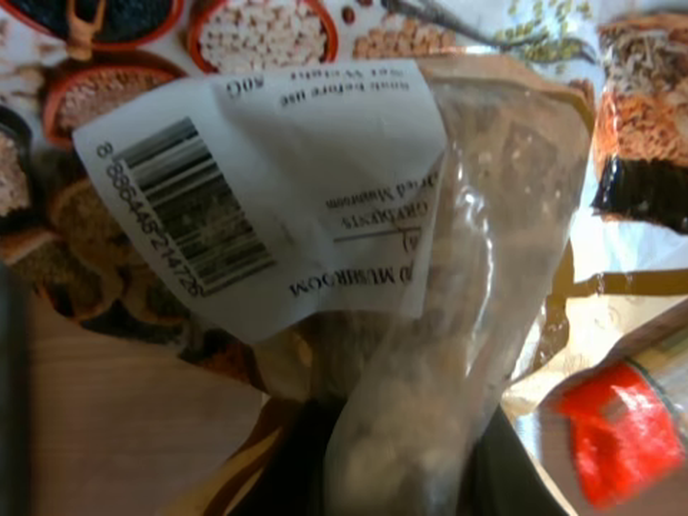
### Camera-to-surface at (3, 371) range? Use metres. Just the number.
0.304

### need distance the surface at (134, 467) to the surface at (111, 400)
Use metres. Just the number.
0.049

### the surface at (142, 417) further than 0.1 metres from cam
Yes.

